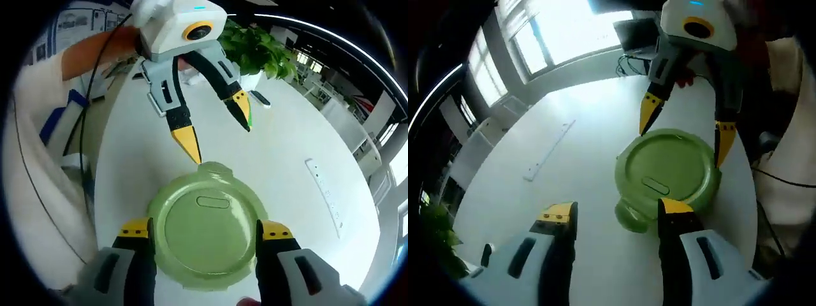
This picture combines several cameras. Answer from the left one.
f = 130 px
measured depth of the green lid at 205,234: 14.9 cm.
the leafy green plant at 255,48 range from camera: 34.3 cm.
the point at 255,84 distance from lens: 53.8 cm.
